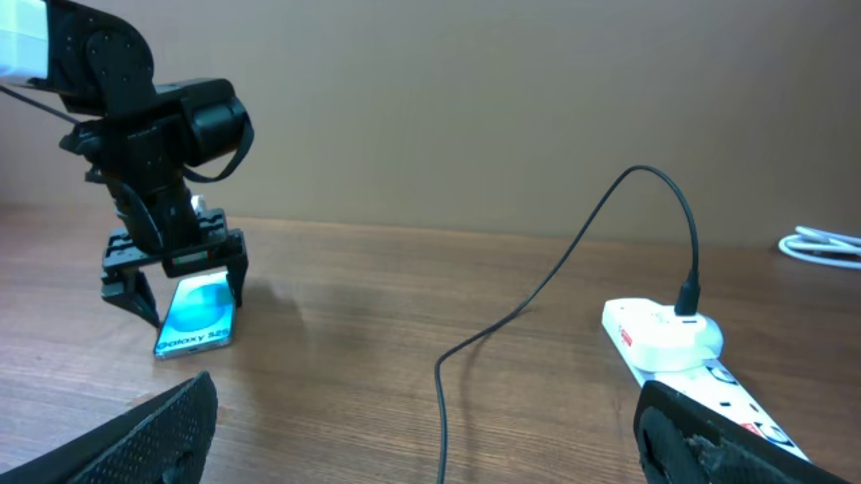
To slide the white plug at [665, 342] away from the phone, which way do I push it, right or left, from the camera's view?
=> right
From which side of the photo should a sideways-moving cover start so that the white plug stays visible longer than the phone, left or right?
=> left
